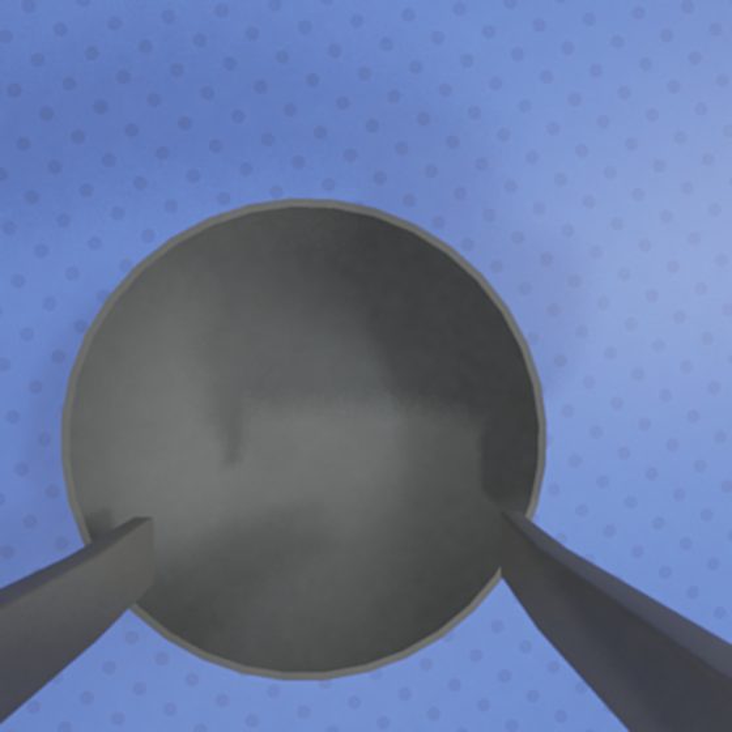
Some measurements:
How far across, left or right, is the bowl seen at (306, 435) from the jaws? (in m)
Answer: left: 0.015 m
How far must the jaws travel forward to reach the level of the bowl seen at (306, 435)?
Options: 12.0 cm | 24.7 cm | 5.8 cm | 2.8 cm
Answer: 5.8 cm
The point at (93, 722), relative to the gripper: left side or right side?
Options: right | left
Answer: left
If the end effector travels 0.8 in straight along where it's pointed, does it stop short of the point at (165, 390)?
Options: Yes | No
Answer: Yes
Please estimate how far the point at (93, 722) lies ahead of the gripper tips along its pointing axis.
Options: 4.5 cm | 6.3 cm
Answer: 6.3 cm
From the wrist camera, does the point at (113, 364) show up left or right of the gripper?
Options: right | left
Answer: left
